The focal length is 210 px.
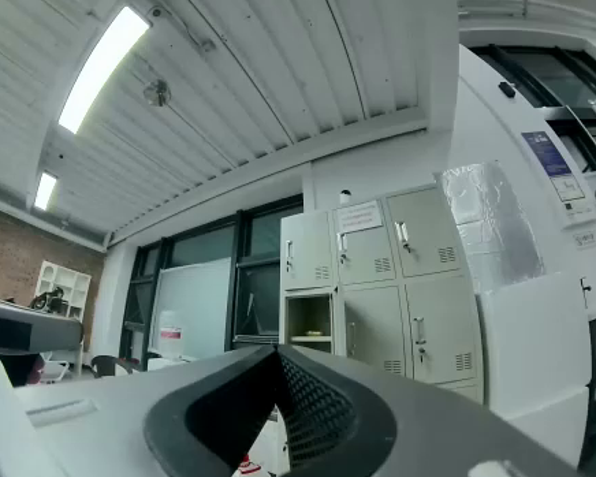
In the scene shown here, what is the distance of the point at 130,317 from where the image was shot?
284.2 cm

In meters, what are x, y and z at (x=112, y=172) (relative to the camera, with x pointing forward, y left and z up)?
(1.986, 2.316, 0.875)

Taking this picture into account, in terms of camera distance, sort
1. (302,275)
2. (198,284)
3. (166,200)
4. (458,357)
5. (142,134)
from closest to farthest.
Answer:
1. (458,357)
2. (302,275)
3. (142,134)
4. (198,284)
5. (166,200)

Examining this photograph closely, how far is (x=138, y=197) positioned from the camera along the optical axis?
250.1cm

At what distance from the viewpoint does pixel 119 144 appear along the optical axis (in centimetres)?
166.0

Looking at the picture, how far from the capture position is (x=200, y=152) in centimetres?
198.5

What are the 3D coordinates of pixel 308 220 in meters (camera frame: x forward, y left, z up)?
(1.169, -0.059, 0.101)

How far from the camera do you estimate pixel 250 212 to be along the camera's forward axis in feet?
8.160

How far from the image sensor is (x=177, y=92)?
134.6 centimetres

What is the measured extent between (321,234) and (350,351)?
1.964 ft

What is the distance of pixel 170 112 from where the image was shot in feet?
4.931

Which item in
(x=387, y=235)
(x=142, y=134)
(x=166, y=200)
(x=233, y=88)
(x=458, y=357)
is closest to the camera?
(x=458, y=357)

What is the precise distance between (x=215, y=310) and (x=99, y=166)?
233.2 cm

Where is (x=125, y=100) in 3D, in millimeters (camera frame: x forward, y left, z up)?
(1268, 1473, 1244)

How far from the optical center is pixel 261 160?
2.118 metres

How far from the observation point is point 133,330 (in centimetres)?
272.5

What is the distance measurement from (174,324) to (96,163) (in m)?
2.181

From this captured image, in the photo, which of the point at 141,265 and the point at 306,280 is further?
the point at 141,265

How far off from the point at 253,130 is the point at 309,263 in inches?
57.59

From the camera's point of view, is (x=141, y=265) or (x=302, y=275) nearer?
(x=302, y=275)

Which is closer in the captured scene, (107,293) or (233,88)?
(233,88)

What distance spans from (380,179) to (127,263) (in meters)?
4.264

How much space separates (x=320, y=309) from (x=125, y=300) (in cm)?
374.4
